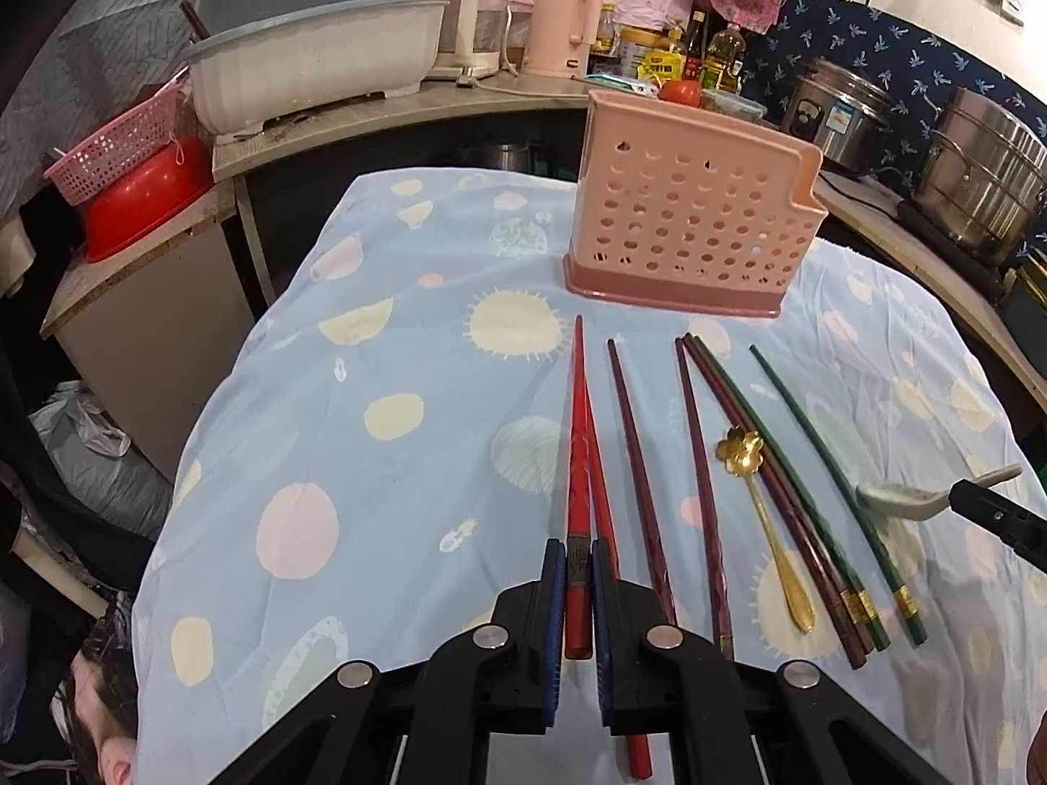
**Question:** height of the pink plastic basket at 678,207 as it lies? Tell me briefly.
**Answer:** The pink plastic basket at 678,207 stands 5.5 inches high.

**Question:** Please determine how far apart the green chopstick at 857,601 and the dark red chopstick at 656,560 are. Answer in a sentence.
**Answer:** The direct distance between the green chopstick at 857,601 and the dark red chopstick at 656,560 works out to 4.8 inches.

